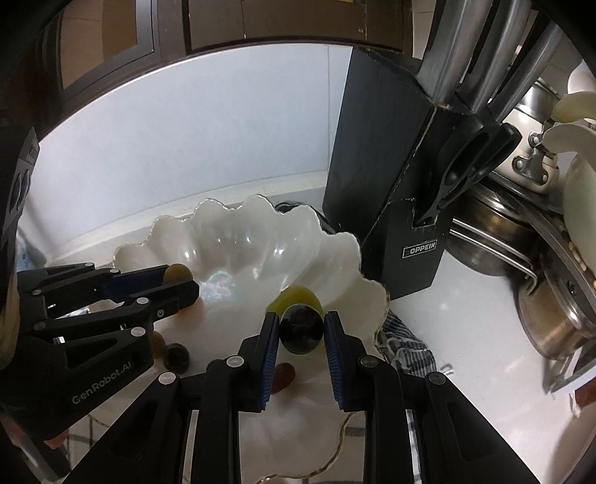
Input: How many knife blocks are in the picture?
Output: There is one knife block.
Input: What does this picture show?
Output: Black robotic grippers are working over a white scalloped bowl holding a few fruit-like items on a kitchen counter, with a knife block and metal pots nearby.
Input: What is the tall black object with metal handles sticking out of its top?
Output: It is a knife block.
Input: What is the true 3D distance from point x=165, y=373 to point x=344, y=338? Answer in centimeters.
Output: 7.6 centimeters
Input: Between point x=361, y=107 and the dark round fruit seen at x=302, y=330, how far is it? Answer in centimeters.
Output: 16.2 centimeters
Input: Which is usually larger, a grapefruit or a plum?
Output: A grapefruit is usually larger than a plum.
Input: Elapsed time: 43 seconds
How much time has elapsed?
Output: 43 seconds
